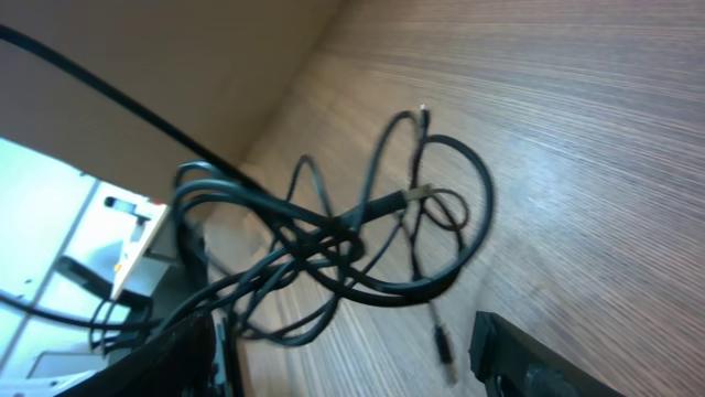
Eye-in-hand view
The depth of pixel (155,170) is 804 mm.
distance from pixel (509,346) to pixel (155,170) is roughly 872 mm
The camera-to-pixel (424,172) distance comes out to 386 mm.
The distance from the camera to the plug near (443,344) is 290 mm.
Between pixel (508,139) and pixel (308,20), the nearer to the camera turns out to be pixel (508,139).
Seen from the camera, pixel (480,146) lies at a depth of 343 mm.
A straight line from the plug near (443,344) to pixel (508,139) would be 188 mm long.
